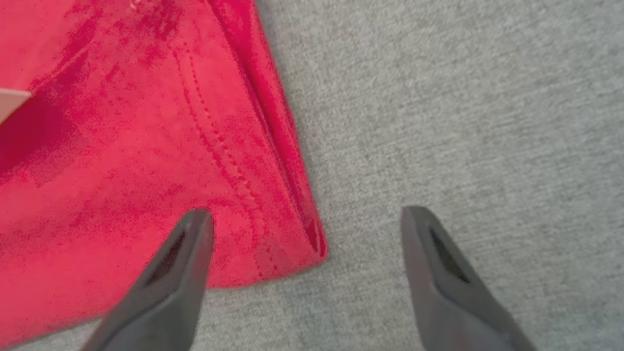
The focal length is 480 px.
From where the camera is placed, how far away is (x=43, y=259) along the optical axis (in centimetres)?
15.9

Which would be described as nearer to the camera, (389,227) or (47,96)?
(389,227)

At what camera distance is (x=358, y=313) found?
125 millimetres

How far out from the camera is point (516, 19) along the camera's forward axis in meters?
0.12

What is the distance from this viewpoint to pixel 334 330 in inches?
5.02

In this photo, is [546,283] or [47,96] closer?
[546,283]

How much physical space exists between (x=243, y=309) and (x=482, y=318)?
7.7 cm

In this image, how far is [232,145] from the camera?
13.2 cm

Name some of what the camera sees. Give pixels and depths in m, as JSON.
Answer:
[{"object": "garment", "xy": [56, 128], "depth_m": 0.154}]

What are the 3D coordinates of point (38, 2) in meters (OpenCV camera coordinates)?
(-0.100, -0.063, 0.168)

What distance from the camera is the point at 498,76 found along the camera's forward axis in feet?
0.38

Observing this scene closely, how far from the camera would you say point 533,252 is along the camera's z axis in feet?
0.37

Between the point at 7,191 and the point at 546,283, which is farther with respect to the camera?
the point at 7,191

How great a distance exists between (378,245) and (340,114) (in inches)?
1.41

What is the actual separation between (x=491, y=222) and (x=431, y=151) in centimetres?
2.2

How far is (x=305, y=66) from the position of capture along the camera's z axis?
132 mm

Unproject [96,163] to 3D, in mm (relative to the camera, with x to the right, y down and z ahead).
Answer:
(-69, -4, 148)

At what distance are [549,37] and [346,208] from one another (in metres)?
0.06
